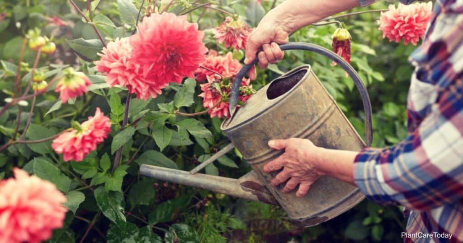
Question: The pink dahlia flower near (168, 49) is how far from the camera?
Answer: 1.8m.

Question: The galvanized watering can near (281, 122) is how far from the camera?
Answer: 1.8m.

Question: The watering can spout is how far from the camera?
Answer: 2.0m.

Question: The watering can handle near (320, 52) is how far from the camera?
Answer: 1.9m.

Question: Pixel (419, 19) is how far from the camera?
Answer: 2.2m.

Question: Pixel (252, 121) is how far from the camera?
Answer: 1.8m.

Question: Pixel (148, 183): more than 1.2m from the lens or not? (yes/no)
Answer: Yes.

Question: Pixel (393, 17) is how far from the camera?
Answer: 2.2m.

